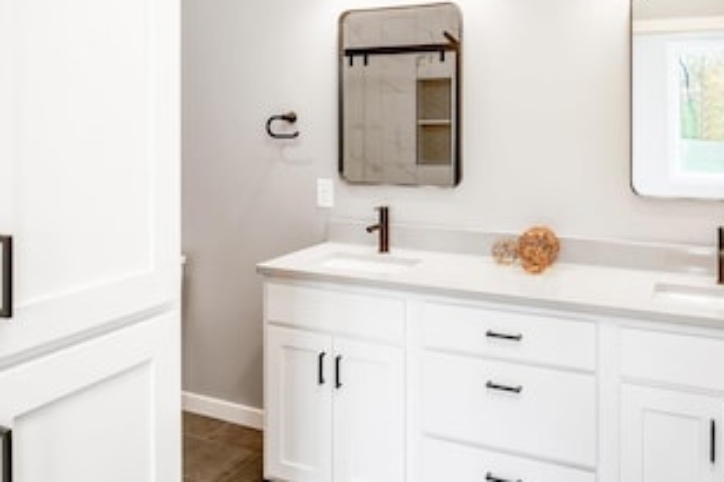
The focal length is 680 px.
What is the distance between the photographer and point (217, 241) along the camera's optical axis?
3467 mm

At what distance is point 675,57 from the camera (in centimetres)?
243

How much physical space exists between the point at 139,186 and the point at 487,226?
1816 millimetres

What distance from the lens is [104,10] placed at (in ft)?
3.84

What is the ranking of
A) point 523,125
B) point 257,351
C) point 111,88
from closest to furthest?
point 111,88 → point 523,125 → point 257,351

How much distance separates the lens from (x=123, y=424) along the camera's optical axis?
4.37ft

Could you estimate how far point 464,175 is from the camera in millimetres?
2869

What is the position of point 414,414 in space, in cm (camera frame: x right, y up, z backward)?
(18, -59, -247)

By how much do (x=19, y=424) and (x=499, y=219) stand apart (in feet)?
6.78

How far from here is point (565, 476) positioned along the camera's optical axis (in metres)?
2.27

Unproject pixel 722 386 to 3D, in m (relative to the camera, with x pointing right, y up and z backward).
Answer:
(1.03, -0.40, -2.04)

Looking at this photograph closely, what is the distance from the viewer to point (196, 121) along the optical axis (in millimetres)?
3446

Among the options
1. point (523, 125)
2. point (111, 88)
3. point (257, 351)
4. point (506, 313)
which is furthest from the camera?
point (257, 351)

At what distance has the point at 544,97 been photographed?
8.77 feet

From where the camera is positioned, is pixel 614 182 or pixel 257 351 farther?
pixel 257 351

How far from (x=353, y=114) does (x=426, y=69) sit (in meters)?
0.39

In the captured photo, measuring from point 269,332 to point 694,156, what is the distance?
171cm

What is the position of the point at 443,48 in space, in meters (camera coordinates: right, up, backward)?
(0.34, 0.83, -2.83)

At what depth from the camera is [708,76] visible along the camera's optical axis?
2405 mm

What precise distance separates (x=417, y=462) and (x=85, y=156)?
1.73m

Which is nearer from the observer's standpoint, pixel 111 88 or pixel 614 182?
pixel 111 88

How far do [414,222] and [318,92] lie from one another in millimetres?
754

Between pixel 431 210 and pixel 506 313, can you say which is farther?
pixel 431 210
